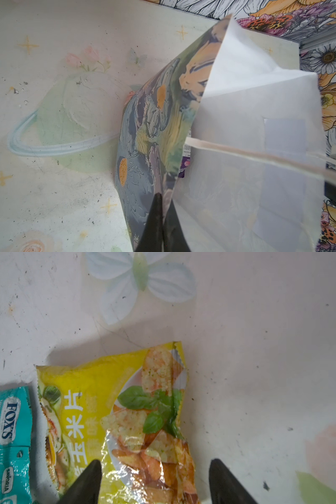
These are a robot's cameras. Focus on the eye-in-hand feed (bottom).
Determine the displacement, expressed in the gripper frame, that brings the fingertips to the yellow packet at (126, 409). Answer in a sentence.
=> I can touch the yellow packet at (126, 409) with my fingertips by moving 0.02 meters left, 0.01 meters up and 0.03 meters forward.
